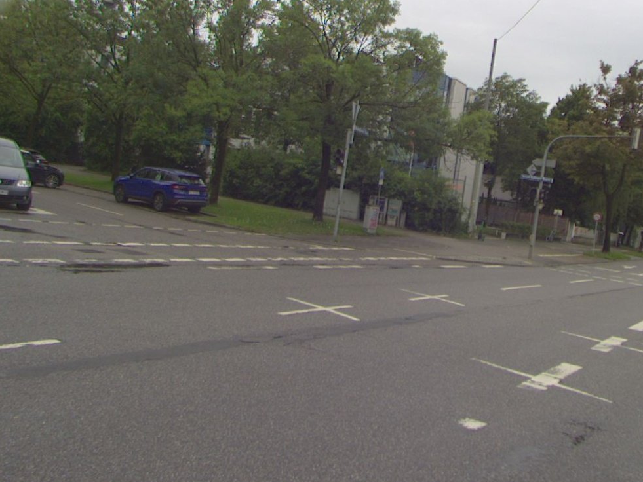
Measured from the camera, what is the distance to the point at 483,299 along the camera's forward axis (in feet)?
40.6

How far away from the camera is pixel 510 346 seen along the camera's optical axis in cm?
800

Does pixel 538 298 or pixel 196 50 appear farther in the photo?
pixel 196 50

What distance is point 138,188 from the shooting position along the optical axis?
89.8 ft

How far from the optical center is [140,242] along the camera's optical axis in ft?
48.0

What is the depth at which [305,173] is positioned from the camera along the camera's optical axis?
39.8 m

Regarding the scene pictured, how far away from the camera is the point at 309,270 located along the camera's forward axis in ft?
45.7

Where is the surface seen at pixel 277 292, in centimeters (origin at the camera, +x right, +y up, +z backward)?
(-64, -76, -1008)

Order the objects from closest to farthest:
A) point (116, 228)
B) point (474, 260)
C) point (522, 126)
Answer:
point (116, 228)
point (474, 260)
point (522, 126)

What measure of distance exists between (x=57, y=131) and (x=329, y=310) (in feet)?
175

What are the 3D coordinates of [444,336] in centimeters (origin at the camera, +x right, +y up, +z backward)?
(156, -116, -811)

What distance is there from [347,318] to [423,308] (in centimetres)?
220

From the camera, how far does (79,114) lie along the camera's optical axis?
5681 cm

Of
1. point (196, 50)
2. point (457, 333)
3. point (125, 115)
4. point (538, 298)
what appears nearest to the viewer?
point (457, 333)

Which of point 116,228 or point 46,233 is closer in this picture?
point 46,233

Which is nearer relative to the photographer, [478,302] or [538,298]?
[478,302]

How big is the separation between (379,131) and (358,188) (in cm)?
1259

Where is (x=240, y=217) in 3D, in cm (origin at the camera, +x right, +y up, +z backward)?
(-321, 96, -2686)

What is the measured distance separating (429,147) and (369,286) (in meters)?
15.5

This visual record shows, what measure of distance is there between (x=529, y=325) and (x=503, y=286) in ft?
18.3

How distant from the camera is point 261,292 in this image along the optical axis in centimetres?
996

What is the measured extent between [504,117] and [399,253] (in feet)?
95.6

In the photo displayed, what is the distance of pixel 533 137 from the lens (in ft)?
149
